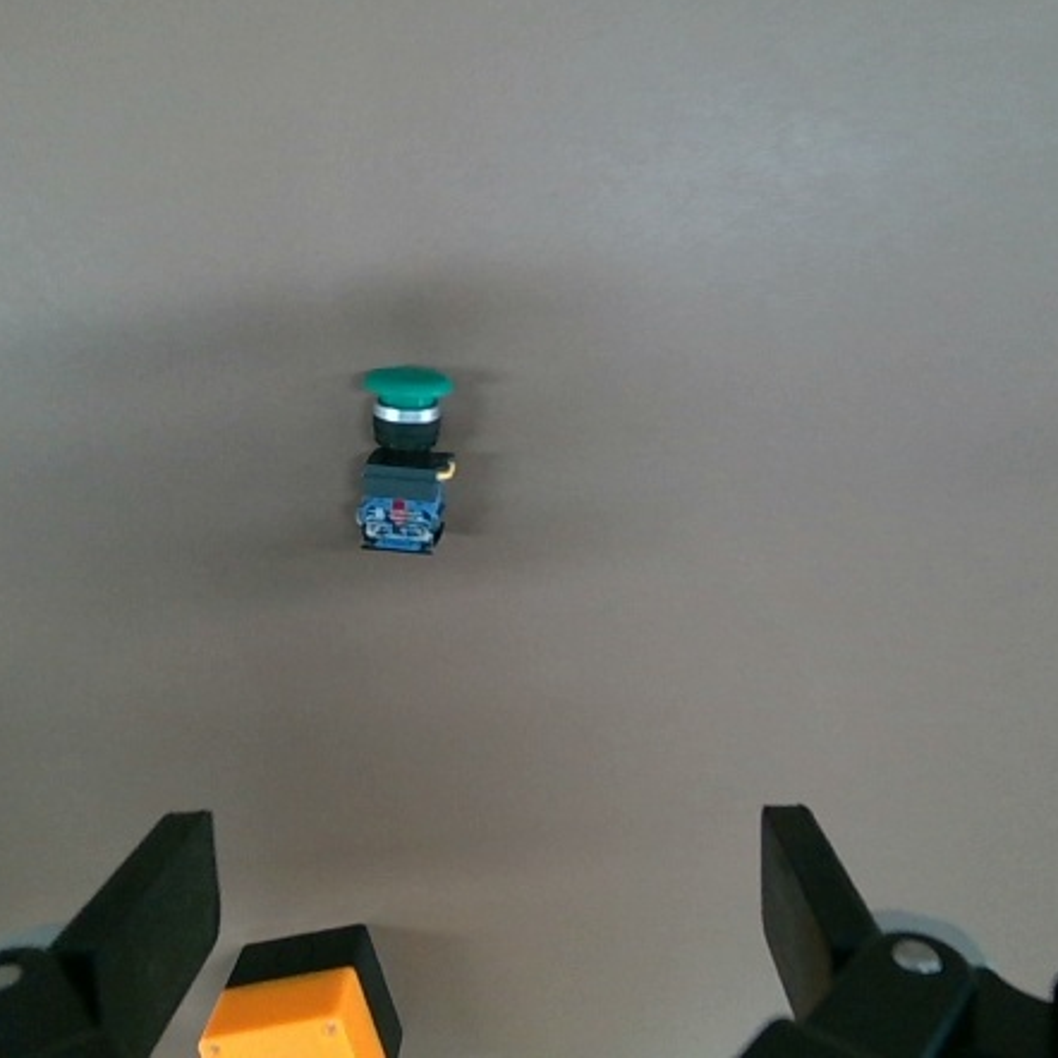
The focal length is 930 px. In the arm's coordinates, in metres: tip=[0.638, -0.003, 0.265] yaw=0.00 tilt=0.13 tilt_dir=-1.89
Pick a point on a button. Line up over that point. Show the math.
Button: at (408, 388)
Where the gripper would land: (546, 473)
Gap right in the picture ≈ -0.057 m
Gap up in the picture ≈ 0.045 m
Picture right, in the arm's axes = (cos(yaw), sin(yaw)) = (cos(0.00), sin(0.00)) = (1.000, 0.000)
Picture up, in the arm's axes = (-sin(yaw), cos(yaw)) = (0.000, 1.000)
Move = gap right × picture right + gap up × picture up = -0.057 × (1.000, 0.000) + 0.045 × (0.000, 1.000) = (-0.057, 0.045) m
New position = tip + move = (0.638, -0.003) + (-0.057, 0.045) = (0.581, 0.042) m
Distance to move = √((-0.057)² + 0.045²) = 0.073 m
Lined up before the move (within 0.02 m)? 0.073 ≥ 0.02, so no
